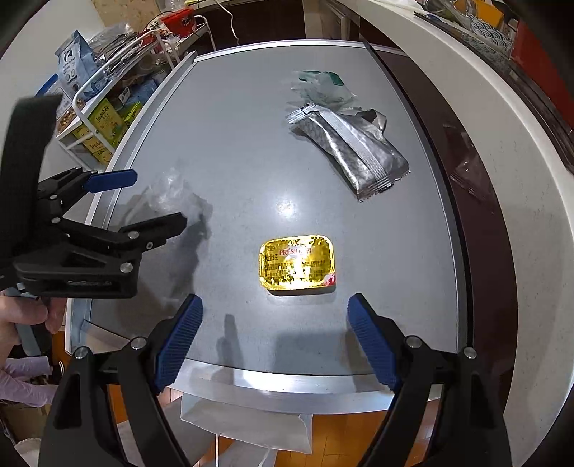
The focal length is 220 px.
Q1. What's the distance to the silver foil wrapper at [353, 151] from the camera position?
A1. 6.6 inches

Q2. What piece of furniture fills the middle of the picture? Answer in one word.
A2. Table

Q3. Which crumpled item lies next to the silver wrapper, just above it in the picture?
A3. The green-and-clear wrapper

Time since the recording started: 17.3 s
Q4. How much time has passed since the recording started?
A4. 17.3 s

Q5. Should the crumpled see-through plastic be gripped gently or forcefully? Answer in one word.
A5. Gently

